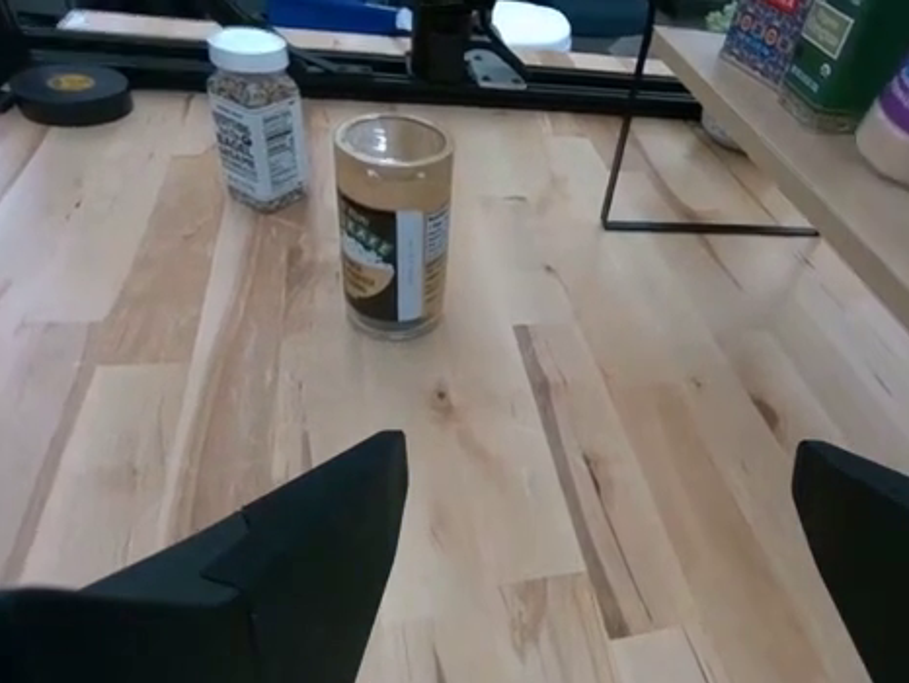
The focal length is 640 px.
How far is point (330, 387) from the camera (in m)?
0.34
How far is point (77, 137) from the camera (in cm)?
47.6
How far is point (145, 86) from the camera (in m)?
0.55
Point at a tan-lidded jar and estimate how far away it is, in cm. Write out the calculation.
Pixel: (393, 147)
Endpoints: (394, 114), (394, 338)
Apparent size = 338 − 114 = 224 px
Physical size ≈ 12.1 cm
Distance = focal length × physical size / apparent size = 640 × 12.1 / 224 = 34.6 cm
